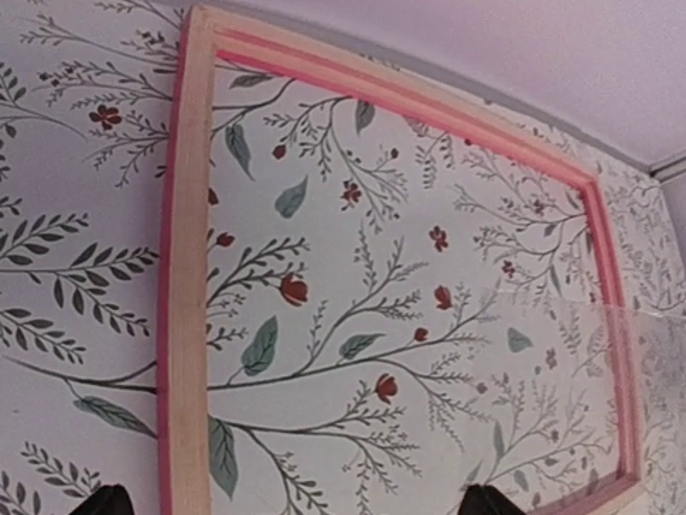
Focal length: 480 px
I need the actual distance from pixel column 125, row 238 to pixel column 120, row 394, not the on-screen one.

0.068 meters

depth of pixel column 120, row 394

0.178 meters

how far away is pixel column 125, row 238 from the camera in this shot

0.198 meters

